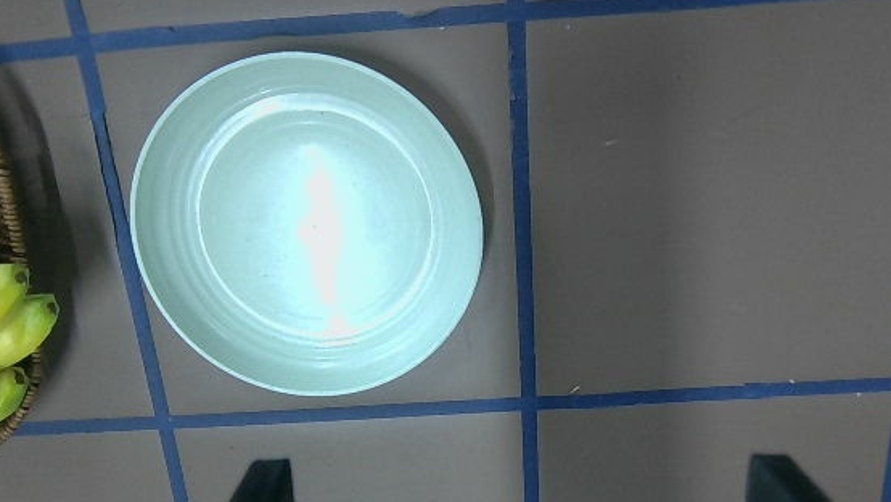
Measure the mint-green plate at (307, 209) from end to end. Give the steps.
True span ~ 19.6 cm
Edge pixels: (132, 224), (481, 224)
Span in pixels = 481 - 132 = 349 px
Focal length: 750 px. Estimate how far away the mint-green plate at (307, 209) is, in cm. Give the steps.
Depth = focal length * true span / span in pixels = 750 * 19.6 / 349 = 42.1 cm
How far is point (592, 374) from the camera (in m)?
0.476
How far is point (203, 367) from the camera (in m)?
0.477
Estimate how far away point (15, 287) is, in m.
0.372
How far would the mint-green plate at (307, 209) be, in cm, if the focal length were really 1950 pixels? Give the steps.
Depth = focal length * true span / span in pixels = 1950 * 19.6 / 349 = 109.5 cm
